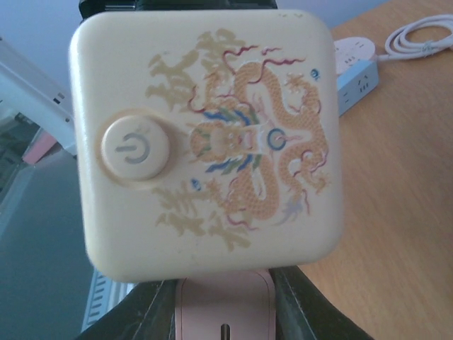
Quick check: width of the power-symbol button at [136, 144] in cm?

Roughly 1.3 centimetres.

